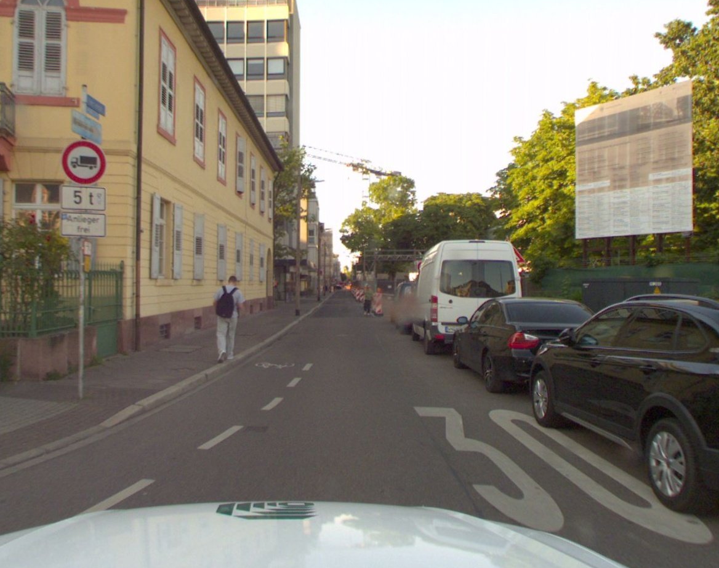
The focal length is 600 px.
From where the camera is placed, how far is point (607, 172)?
29044 millimetres

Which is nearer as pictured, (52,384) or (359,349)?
(52,384)

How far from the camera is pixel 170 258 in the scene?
50.6 ft

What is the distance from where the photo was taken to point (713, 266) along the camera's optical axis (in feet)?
79.4

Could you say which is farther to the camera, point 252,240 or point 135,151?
point 252,240

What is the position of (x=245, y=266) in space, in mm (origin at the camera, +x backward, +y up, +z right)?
(-27358, 790, -5501)

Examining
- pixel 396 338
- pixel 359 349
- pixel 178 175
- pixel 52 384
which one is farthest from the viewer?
pixel 396 338

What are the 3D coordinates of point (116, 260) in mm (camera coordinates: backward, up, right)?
(-12089, 501, -5275)

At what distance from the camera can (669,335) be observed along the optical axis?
4.96 metres

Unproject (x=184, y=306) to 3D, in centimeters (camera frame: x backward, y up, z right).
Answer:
(-1681, -65, -521)

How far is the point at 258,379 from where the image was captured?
31.4 feet

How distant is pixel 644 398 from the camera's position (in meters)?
5.11

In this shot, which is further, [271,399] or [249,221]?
[249,221]

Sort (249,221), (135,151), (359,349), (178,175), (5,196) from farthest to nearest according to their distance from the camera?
(249,221) → (178,175) → (359,349) → (135,151) → (5,196)

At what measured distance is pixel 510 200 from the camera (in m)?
54.6

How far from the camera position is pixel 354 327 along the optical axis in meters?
22.1

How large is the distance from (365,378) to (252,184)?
2102cm

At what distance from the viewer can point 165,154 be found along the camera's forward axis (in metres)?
14.7

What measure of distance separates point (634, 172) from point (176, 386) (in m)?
25.0

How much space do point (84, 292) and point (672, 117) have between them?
82.3ft

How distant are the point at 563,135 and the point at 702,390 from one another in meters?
49.1

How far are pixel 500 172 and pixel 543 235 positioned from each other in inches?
380

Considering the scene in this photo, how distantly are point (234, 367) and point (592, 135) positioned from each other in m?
23.9
